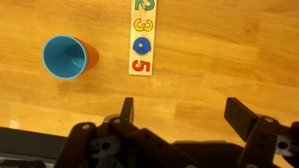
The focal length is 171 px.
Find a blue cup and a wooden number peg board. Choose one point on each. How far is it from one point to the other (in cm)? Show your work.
Blue cup: at (62, 57), depth ≈ 37.7 cm
Wooden number peg board: at (141, 56), depth ≈ 40.1 cm
Difference in the image plane ≈ 17.2 cm
Depth difference = 40.1 - 37.7 = 2.4 cm
Distance = sqrt(difference in the image plane^2 + depth difference^2) = sqrt(17.2^2 + 2.4^2) = 17.4 cm
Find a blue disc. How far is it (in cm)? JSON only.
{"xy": [141, 45], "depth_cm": 38.7}
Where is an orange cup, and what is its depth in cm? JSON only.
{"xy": [93, 56], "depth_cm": 37.7}
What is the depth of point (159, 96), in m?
0.426
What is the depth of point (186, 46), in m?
0.403
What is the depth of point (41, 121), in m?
0.445
